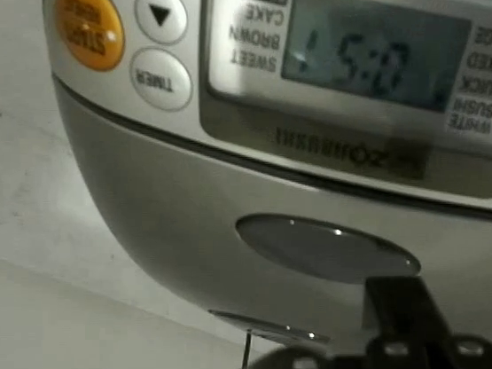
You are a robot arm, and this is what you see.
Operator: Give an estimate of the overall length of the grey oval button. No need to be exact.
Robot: 60 millimeters
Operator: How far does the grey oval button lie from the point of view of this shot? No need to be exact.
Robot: 206 millimeters
